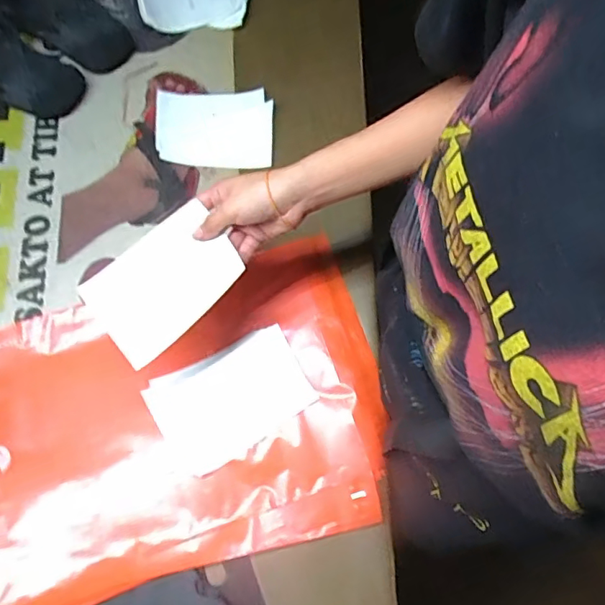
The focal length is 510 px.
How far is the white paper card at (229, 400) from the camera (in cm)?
59.3
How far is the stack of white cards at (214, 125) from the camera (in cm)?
71.4
